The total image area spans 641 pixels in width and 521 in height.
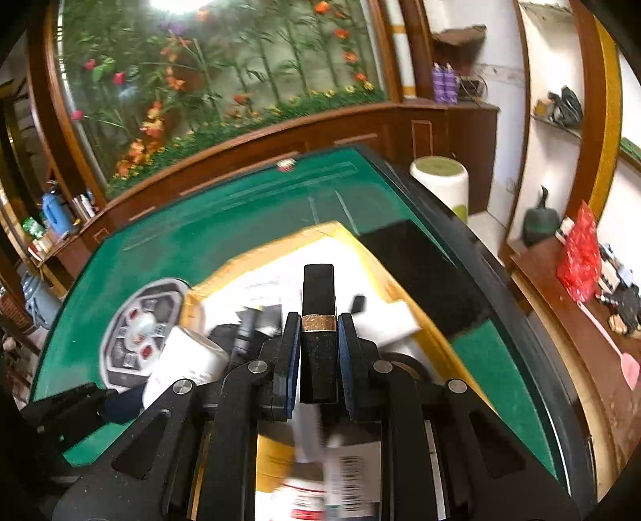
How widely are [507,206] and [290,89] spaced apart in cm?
144.2

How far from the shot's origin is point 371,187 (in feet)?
1.312

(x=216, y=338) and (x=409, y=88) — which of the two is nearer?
(x=216, y=338)

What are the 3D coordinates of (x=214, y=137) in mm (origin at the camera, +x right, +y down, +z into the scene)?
(-547, -663, 1113)

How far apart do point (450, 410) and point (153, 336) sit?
1.073ft

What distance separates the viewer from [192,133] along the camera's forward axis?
108.3 centimetres

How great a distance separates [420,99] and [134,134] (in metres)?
1.631

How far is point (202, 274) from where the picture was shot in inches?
12.98

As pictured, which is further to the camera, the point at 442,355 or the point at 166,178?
the point at 166,178

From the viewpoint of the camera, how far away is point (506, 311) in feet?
0.575

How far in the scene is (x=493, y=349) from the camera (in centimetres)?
16.4

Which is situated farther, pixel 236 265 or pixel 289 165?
pixel 289 165

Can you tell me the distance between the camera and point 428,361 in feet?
0.515

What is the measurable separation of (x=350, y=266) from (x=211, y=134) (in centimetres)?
125.6

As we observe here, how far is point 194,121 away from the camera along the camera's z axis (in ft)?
3.416

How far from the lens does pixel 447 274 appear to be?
227 mm

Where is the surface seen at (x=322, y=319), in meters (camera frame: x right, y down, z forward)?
(0.003, 0.029, 0.124)

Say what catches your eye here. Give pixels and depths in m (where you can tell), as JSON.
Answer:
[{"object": "white stool", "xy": [440, 180], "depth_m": 0.915}, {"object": "wooden side counter", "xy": [569, 320]}, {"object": "white bottle", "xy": [184, 360], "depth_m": 0.100}, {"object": "green felt table", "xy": [240, 224], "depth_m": 0.408}, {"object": "red bag", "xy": [581, 256]}, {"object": "box", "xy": [360, 245]}]
